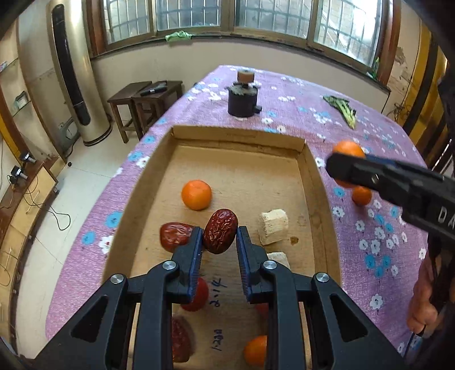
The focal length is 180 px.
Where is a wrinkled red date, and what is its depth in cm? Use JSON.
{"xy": [218, 236], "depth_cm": 11.1}
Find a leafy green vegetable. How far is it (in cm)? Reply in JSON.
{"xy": [341, 104], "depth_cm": 39.7}
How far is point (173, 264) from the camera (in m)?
0.08
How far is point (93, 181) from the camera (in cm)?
118.9
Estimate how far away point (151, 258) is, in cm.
15.8
